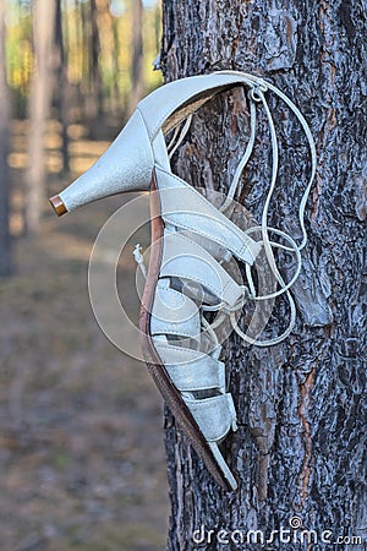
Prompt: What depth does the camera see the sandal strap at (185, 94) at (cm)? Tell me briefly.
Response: Looks like 73.9cm.

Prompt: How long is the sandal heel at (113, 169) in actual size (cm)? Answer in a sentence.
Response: It's 7.1cm long.

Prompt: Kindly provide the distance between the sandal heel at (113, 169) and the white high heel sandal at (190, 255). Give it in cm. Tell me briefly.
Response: About 7.0cm apart.

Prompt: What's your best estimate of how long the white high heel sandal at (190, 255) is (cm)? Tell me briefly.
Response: Probably 24.8cm.

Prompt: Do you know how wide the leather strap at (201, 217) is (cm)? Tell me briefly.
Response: 2.1cm, roughly.

